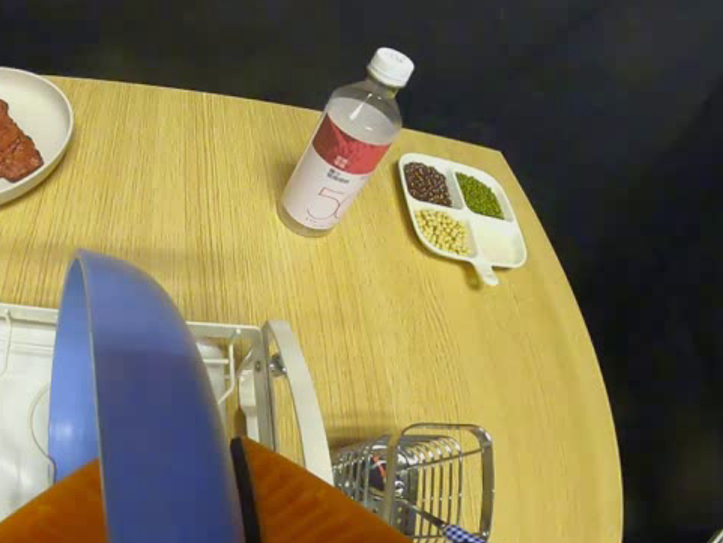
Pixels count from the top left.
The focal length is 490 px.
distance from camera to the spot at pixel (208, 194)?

40 centimeters

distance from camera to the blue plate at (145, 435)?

9 centimeters

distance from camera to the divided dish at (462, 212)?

51 centimeters

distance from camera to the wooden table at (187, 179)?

40 centimeters

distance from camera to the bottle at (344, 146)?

34 centimeters

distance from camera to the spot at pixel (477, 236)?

50 centimeters

